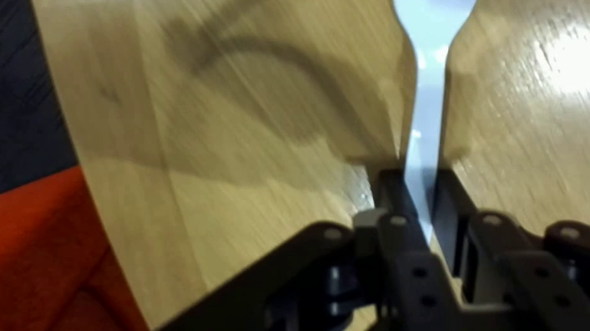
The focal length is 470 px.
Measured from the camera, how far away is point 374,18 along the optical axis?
14.4 cm

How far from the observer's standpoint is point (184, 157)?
0.17 metres

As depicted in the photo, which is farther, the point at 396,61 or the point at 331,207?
the point at 331,207

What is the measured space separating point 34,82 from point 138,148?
674 mm

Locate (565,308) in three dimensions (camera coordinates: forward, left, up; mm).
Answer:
(84, -50, -27)

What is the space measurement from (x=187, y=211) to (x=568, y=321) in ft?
0.45

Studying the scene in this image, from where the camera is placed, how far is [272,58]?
15.2 cm

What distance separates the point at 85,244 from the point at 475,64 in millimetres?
412

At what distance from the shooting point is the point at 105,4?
0.484 ft

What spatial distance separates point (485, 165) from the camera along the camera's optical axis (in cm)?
16.6

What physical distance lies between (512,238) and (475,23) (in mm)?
69

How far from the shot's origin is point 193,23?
14.9 centimetres

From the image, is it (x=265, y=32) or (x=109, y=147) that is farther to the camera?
(x=109, y=147)

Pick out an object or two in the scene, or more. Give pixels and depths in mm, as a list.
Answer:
- white plastic fork [436, 0]: 137 mm

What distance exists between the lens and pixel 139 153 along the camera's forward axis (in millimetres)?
171

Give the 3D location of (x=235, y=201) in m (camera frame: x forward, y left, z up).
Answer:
(0.179, 0.022, -0.014)

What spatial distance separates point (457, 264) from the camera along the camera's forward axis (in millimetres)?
137
